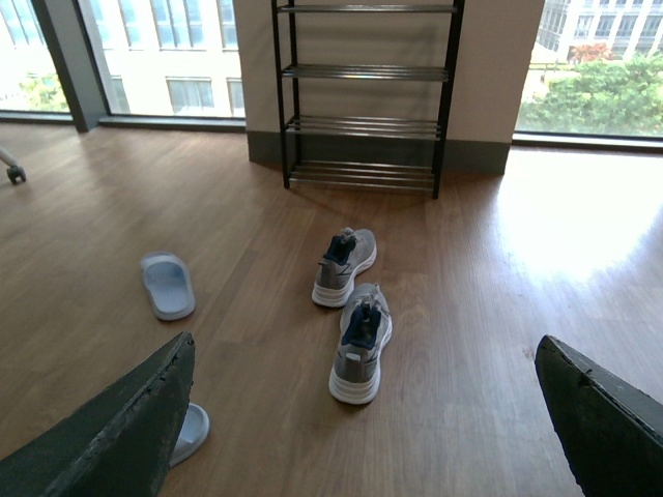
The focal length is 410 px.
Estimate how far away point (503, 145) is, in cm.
145.6
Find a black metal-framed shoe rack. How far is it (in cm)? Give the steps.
Pixel: (350, 173)
Opposite edges: (279, 99), (451, 99)
Size in the image = 451 - 279 = 172 px
True size ≈ 57.5 cm
Distance = focal length * true size / size in the image = 410 * 57.5 / 172 = 137.1 cm
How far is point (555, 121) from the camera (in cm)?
187.2
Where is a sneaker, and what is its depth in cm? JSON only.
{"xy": [367, 318], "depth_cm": 67.9}
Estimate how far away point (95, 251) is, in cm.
108.5
